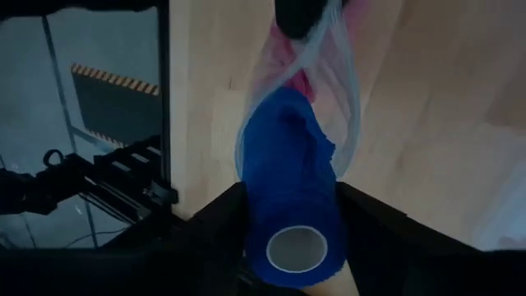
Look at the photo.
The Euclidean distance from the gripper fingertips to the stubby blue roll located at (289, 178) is 0.9 inches.
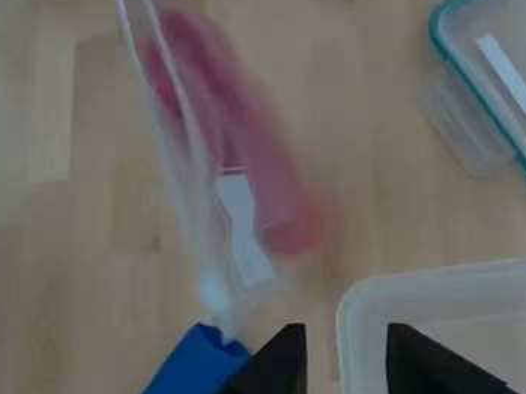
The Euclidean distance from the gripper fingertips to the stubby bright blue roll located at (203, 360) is 9.1 inches.
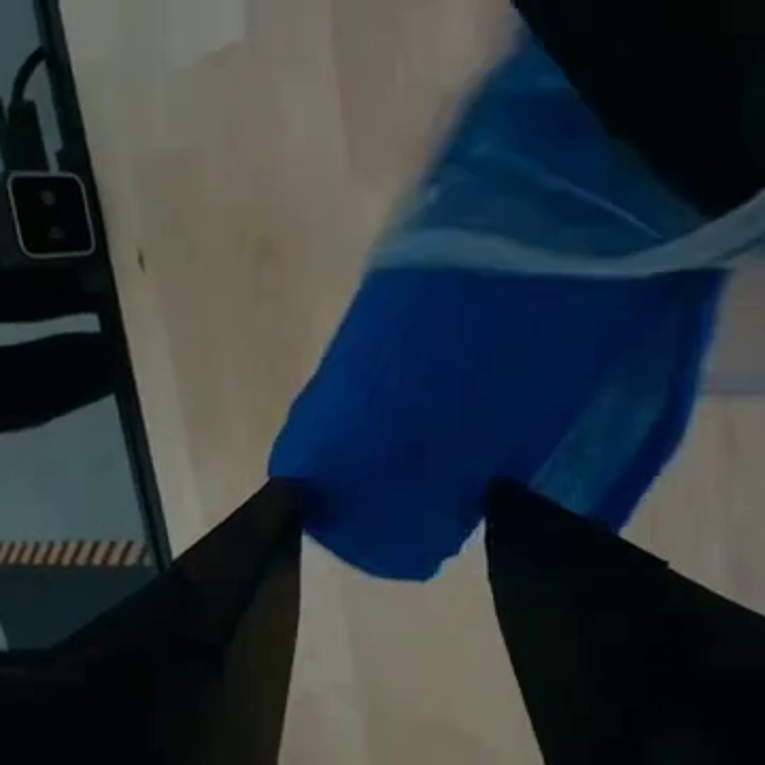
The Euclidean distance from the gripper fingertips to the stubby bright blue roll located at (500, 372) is 1.1 inches.
